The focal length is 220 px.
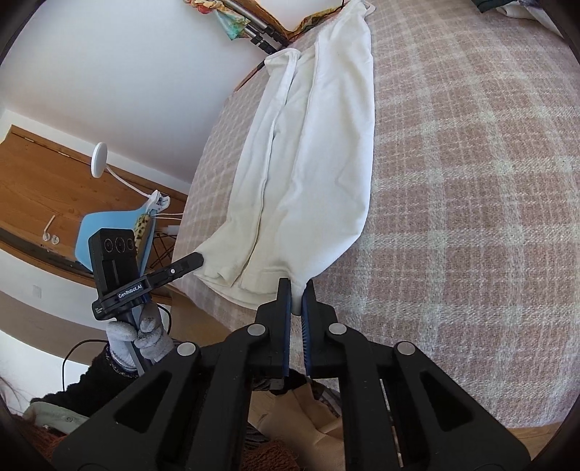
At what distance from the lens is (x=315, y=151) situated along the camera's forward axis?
0.192m

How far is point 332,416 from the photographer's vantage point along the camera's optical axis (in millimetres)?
313

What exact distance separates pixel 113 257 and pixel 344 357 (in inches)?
11.38

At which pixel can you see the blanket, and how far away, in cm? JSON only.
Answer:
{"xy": [471, 181], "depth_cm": 9.5}

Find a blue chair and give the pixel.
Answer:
(90, 230)

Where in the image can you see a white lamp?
(100, 159)

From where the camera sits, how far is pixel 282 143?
241 mm

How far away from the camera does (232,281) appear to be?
8.77 inches

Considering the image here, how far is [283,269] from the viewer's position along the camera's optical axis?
0.540 feet

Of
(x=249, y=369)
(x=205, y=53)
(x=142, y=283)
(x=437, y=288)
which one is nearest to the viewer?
(x=249, y=369)

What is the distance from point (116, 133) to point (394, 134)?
153.7 cm

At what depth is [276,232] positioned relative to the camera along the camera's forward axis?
19.3 cm

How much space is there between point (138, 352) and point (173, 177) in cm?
168.2

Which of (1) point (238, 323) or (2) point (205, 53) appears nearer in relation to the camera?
(1) point (238, 323)

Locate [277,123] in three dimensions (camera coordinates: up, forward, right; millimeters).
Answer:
(131, 258, -17)

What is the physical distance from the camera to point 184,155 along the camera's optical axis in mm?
1240

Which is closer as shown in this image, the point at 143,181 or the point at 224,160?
the point at 224,160

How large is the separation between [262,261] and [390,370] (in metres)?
0.151

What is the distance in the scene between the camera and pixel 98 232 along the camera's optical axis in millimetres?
199

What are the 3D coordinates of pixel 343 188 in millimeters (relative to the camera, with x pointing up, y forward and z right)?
(29, 160, 38)

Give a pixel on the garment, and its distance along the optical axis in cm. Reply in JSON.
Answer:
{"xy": [319, 145], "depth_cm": 19.2}
